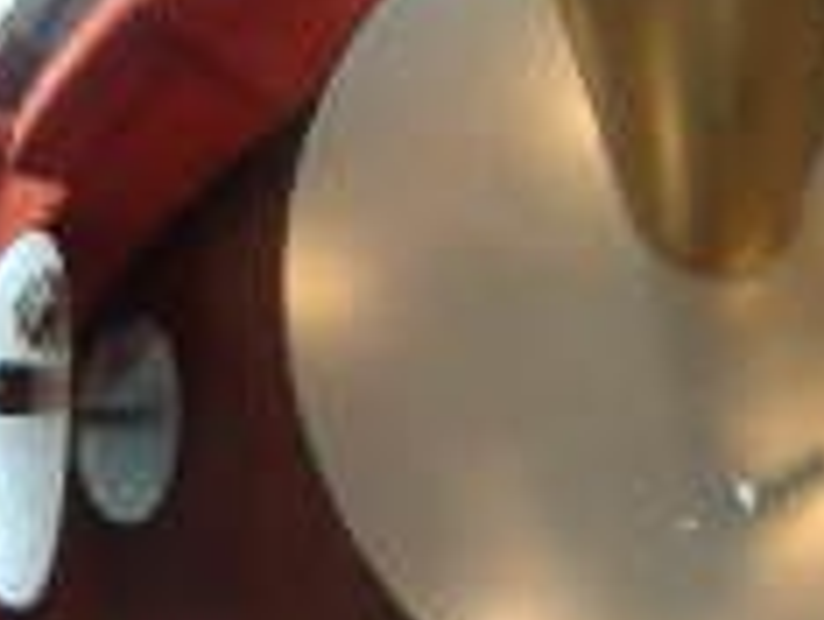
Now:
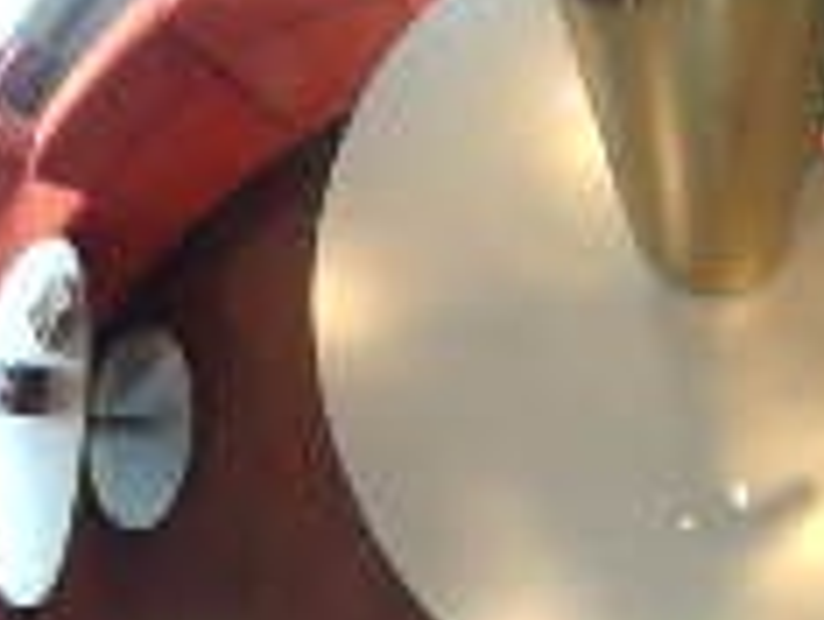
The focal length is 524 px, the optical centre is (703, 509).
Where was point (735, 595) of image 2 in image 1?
[738, 593]
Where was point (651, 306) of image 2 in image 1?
[647, 288]
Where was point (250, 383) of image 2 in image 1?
[239, 374]
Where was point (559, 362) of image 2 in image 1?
[550, 350]
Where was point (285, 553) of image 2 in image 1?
[278, 545]
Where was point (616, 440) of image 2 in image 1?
[611, 432]
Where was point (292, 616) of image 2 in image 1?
[287, 608]
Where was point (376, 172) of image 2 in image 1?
[357, 152]
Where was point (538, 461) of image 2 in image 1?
[529, 455]
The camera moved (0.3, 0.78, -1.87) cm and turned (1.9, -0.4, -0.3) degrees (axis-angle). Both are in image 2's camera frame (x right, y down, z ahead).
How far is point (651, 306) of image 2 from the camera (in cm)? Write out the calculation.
Same point in image 1: (647, 288)
Lens distortion: too large to triangulate
Estimated depth ≈ 33.1 cm
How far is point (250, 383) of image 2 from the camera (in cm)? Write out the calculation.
Same point in image 1: (239, 374)
Lens distortion: too large to triangulate
Estimated depth ≈ 111.4 cm
